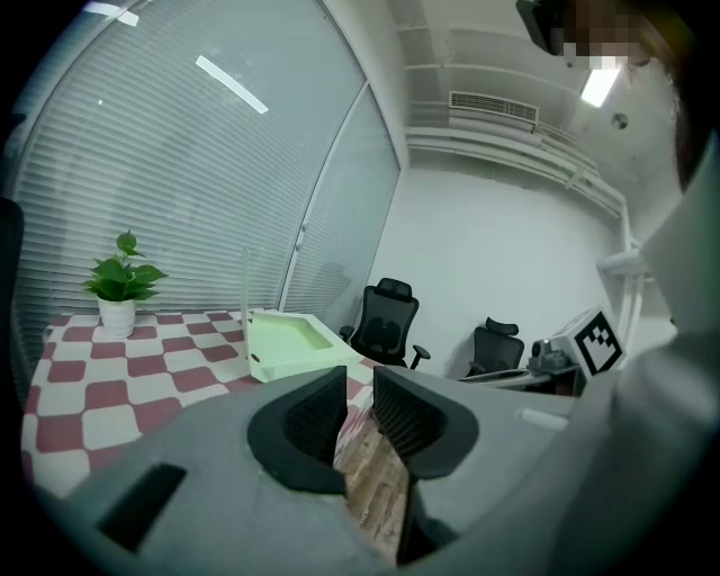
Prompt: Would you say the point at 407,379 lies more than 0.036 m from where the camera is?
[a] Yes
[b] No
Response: [a]

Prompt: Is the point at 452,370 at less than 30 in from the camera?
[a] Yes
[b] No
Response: [b]

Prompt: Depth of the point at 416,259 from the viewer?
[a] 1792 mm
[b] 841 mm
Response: [a]

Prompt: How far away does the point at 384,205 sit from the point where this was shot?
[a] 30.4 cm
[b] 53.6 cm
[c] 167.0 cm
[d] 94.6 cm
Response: [c]

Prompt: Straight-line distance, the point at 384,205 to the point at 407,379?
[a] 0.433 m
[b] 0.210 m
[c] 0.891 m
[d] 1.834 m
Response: [d]

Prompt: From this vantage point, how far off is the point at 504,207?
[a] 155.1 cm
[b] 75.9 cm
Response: [a]

